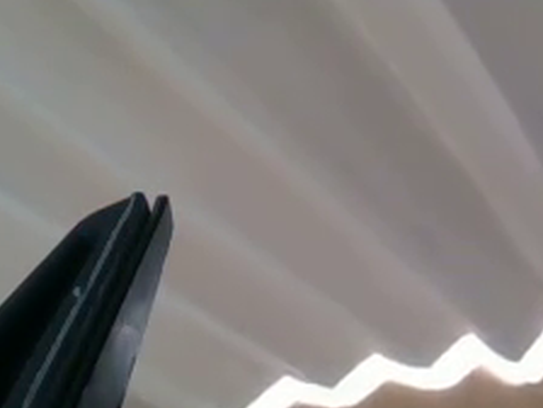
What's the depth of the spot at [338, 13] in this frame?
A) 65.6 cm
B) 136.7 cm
A
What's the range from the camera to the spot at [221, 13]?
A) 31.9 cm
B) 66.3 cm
B
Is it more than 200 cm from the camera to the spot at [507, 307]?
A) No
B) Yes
A
